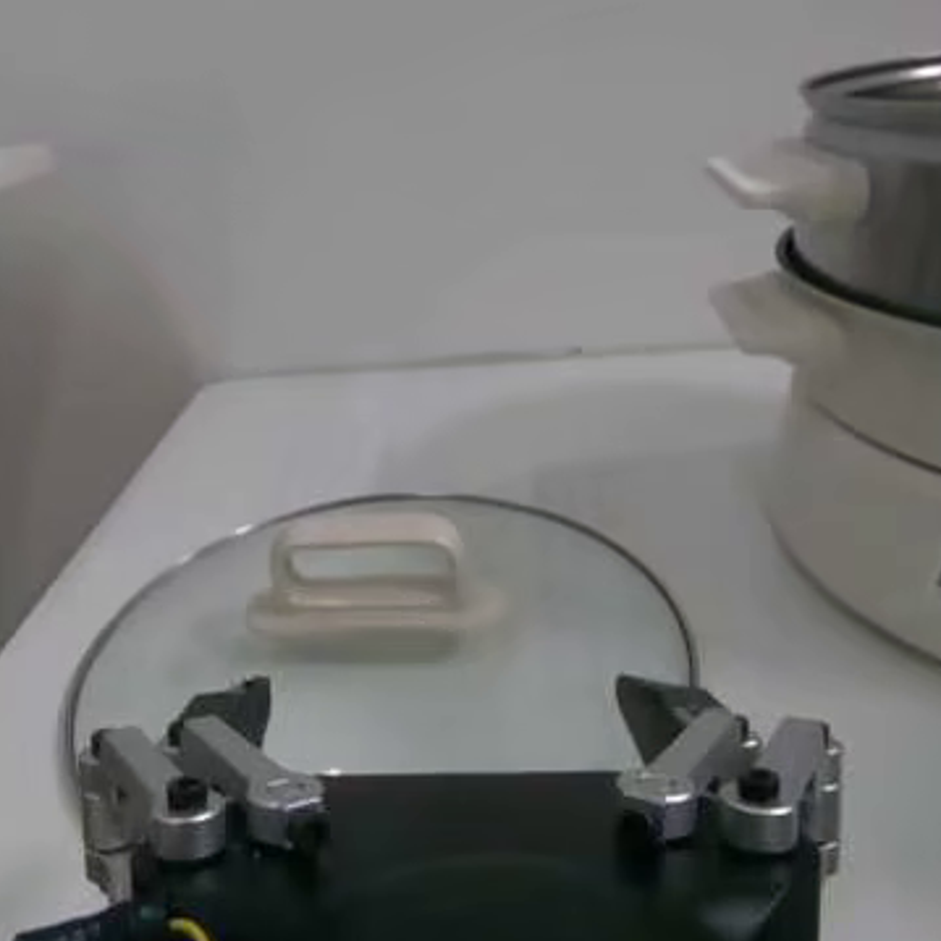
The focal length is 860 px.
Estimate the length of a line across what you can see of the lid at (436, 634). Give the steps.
True size: about 28.8 cm
Edge pixels: (100, 634), (685, 634)
Apparent size = 685 - 100 = 585 px
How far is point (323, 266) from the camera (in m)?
0.71
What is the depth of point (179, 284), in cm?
72.4
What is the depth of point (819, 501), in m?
0.40
